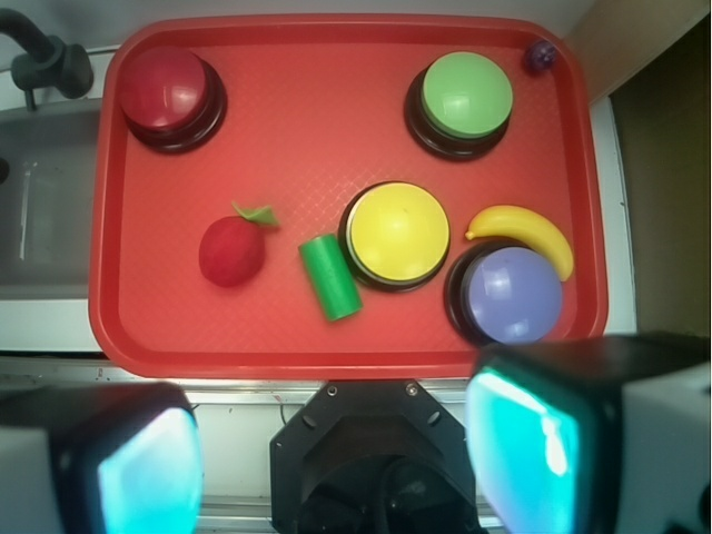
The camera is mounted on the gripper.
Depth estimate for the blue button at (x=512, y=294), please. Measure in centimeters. 25.2
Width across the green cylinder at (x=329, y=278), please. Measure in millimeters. 29
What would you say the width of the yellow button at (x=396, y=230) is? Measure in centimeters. 7.3
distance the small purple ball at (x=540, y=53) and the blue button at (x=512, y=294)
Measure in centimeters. 20.6
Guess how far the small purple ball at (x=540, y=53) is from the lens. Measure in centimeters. 28.9
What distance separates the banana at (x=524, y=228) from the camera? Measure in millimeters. 274
